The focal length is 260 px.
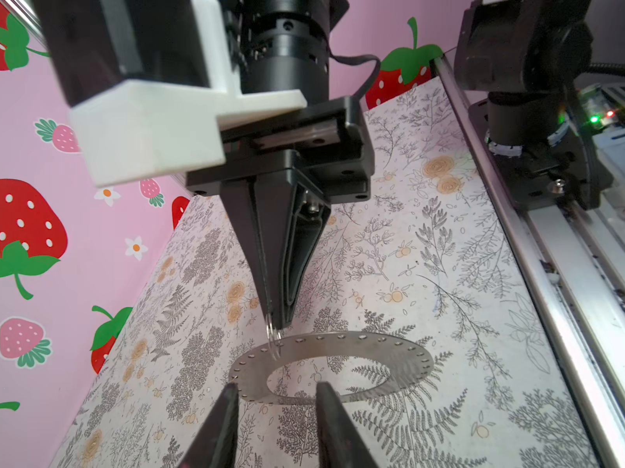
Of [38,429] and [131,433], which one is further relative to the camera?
[38,429]

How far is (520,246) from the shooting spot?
0.280 meters

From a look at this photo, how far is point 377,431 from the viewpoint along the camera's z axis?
0.234 meters

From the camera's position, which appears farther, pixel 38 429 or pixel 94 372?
pixel 94 372

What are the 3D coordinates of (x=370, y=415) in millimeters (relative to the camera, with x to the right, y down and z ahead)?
(51, 157, 244)

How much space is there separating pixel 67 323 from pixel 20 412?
0.153 m

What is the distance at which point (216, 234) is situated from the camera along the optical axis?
58.9 cm

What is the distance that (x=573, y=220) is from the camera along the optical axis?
279mm

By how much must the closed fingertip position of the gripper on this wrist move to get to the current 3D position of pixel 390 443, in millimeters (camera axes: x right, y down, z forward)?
(78, 112, 135)

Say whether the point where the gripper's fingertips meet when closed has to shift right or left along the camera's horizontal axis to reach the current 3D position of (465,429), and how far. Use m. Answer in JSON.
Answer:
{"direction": "right", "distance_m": 0.130}

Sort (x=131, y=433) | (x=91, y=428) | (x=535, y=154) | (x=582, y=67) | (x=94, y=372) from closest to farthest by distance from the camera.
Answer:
1. (x=582, y=67)
2. (x=535, y=154)
3. (x=131, y=433)
4. (x=91, y=428)
5. (x=94, y=372)

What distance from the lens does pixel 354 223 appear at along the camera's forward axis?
403 mm

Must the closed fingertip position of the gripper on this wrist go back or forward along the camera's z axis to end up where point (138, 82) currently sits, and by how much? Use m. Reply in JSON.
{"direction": "back", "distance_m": 0.037}

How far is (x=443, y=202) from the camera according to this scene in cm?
35.4

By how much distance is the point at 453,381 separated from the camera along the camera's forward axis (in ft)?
0.772

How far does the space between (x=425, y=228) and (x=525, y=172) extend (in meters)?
0.107

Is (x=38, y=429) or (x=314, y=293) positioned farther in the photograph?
(x=38, y=429)

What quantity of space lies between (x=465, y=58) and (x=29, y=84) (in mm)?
821

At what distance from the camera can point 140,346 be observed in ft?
1.538

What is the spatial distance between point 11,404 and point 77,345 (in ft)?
0.411

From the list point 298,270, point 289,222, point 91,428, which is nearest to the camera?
point 289,222

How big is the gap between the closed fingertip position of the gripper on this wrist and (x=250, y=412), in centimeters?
25.4

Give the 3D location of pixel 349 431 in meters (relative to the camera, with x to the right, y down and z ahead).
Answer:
(0.009, 0.050, 0.070)

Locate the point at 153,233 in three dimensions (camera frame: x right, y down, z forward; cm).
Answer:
(-46.0, -0.2, 70.1)

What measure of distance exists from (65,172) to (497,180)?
0.811 metres

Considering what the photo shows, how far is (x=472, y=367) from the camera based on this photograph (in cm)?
23.7

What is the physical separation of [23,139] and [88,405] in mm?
532
